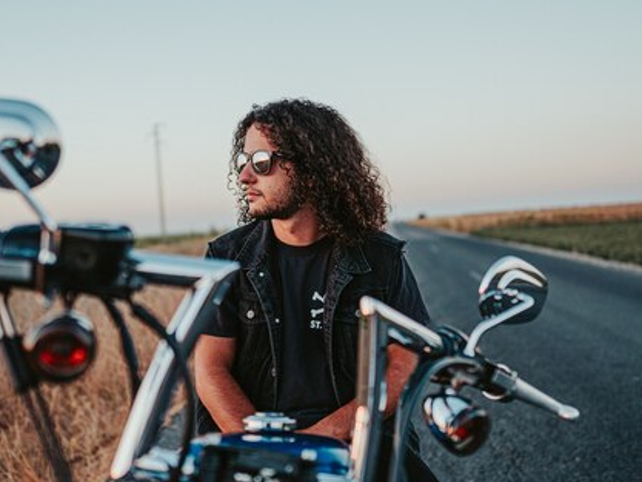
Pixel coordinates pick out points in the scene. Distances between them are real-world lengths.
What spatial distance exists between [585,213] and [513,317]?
279ft

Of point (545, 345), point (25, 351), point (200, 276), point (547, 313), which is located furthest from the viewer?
point (547, 313)

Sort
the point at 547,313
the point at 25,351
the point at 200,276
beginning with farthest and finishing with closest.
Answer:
the point at 547,313 > the point at 200,276 > the point at 25,351

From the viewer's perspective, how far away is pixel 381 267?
2354 mm

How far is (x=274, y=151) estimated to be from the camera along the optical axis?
245 centimetres

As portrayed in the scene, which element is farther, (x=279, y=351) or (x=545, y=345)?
(x=545, y=345)

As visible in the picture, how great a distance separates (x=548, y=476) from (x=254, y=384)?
2.19 meters

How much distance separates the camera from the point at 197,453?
1137 millimetres

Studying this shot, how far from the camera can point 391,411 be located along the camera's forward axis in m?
2.20

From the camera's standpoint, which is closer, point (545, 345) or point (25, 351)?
point (25, 351)

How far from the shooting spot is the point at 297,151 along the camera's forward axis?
8.39 feet

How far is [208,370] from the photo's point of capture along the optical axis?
7.54 ft

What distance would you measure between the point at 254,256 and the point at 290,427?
1.12 meters

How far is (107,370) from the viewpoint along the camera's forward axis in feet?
18.0

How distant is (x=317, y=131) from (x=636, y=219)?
7025cm

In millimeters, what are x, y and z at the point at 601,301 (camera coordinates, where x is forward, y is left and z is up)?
(10308, -4549, -975)

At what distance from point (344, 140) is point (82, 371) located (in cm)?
201

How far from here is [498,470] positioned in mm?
3772

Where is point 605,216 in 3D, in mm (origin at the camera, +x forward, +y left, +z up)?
(71812, -32244, 2805)

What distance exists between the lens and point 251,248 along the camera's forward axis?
2415 mm

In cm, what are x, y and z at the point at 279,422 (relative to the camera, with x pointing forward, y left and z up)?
(131, 9, -38)

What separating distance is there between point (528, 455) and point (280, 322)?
2.48 m
